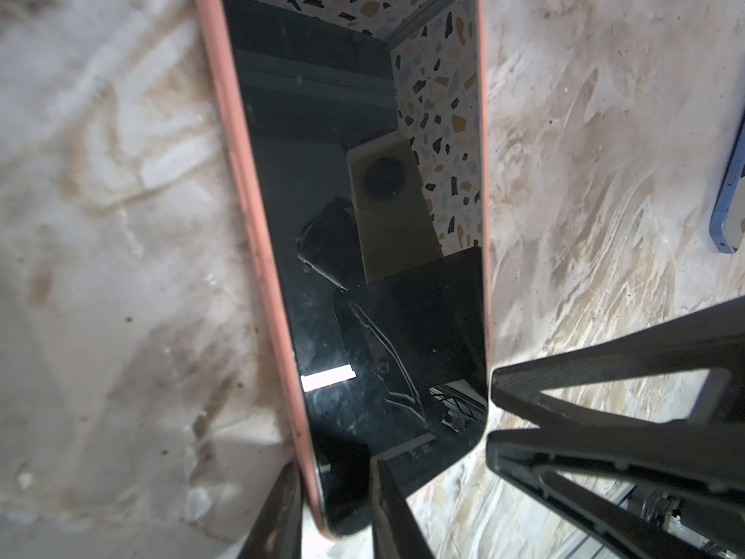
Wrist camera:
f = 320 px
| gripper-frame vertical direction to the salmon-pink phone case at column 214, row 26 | up |
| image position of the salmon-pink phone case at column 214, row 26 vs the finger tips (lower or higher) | higher |
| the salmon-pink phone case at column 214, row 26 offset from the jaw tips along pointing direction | 1.8 centimetres |
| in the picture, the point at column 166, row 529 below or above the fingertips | below |
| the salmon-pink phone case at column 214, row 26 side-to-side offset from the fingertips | left by 2.3 centimetres |
